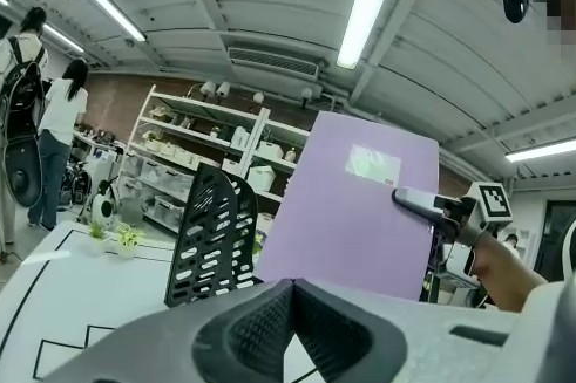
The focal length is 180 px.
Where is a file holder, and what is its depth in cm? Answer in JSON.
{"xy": [210, 234], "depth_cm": 29.0}
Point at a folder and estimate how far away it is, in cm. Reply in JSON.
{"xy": [352, 205], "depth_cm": 26.6}
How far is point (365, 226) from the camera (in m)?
0.253
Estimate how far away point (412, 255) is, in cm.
22.6
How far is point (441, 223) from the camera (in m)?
0.222
